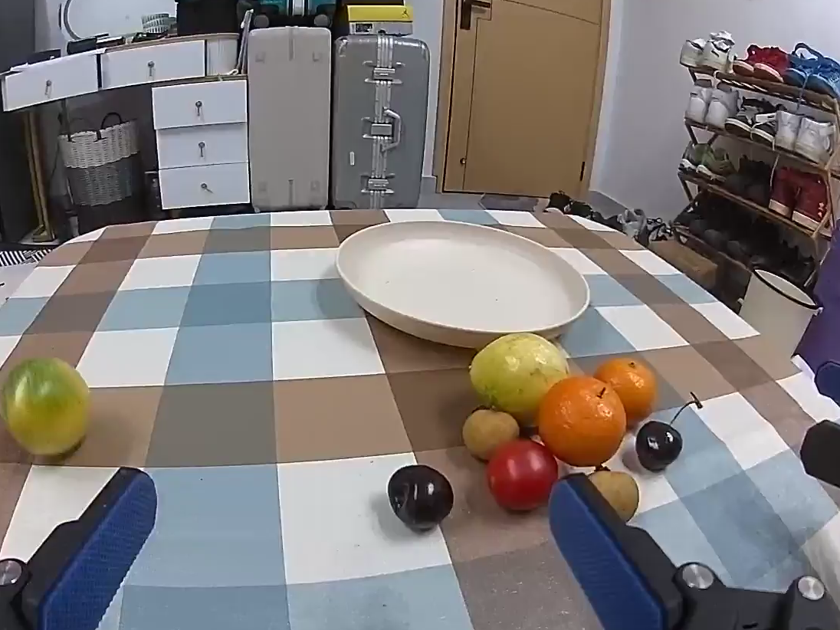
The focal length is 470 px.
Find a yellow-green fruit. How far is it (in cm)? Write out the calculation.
Location: (517, 372)
Endpoints: (491, 409), (540, 337)
Size in pixels = √((540 - 491)² + (409 - 337)²) = 87 px
Actual size ≈ 5.3 cm
Depth = focal length · actual size / size in pixels = 470 · 5.3 / 87 = 28.6 cm
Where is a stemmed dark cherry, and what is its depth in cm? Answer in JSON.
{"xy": [658, 445], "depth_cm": 24.1}
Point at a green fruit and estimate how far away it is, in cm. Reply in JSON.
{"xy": [44, 406], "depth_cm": 22.4}
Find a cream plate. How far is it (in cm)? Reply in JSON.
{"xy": [463, 292], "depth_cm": 43.2}
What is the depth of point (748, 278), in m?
1.416
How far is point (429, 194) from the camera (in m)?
2.662
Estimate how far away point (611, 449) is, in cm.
21.8
